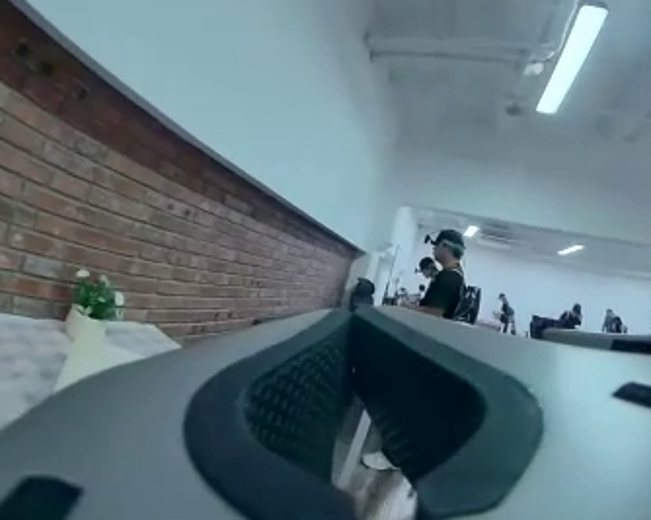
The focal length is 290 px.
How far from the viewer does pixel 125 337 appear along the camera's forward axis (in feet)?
2.920

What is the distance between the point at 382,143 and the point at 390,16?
125.9cm

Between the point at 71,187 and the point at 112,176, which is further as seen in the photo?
the point at 112,176

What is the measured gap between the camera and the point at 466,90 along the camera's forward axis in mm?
2385

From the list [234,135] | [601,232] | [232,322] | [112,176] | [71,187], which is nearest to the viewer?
[71,187]

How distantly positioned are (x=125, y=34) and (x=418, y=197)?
3195 millimetres

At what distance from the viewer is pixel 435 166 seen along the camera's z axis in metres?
3.182

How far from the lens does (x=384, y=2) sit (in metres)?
1.621

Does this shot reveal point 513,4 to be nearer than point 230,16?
No

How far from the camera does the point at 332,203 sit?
201.1 cm

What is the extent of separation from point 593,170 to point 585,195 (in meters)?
0.328

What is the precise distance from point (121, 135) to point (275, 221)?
1.005m

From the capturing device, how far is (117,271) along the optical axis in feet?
2.933

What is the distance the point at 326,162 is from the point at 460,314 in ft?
4.145

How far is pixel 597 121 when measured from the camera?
2236 millimetres

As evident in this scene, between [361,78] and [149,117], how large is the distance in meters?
1.604

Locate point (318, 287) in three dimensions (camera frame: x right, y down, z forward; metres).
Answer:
(-0.059, 0.237, 2.615)

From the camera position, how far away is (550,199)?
2.718 metres

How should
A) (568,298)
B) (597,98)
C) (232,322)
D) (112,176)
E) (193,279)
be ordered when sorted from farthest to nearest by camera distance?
(568,298) → (597,98) → (232,322) → (193,279) → (112,176)

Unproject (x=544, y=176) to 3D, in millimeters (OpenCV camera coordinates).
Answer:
(2463, -800, 2727)

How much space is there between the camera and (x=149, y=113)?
2.569ft

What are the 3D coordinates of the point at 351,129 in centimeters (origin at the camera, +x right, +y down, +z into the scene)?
(18.4, -92.0, 194.5)

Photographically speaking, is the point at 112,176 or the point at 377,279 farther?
the point at 377,279
